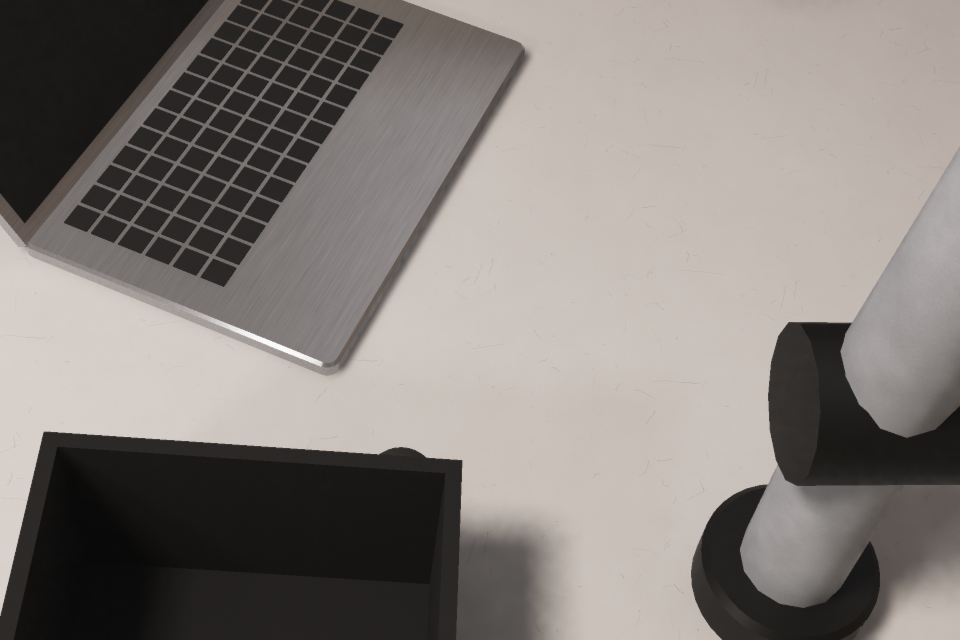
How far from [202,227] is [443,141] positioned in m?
0.173

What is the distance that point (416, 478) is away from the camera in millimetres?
725

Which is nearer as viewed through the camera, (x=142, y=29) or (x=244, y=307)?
(x=244, y=307)

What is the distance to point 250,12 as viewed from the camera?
105.4 centimetres

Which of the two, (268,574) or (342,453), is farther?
(268,574)

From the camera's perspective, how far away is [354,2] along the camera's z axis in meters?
1.071

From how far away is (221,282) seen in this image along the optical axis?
910 mm

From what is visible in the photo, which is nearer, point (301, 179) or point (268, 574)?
point (268, 574)

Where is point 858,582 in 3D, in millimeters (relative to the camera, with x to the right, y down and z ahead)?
(202, 140, 802)

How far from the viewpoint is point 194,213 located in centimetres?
94.0

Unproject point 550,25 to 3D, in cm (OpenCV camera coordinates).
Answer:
(5.1, -21.5, 109.4)

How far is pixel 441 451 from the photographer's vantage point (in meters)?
0.868

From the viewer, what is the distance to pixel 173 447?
71.5cm

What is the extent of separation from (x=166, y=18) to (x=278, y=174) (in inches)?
5.71

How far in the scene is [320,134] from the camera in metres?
0.991

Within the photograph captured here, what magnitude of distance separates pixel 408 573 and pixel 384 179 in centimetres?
28.4

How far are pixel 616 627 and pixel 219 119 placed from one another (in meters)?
0.426
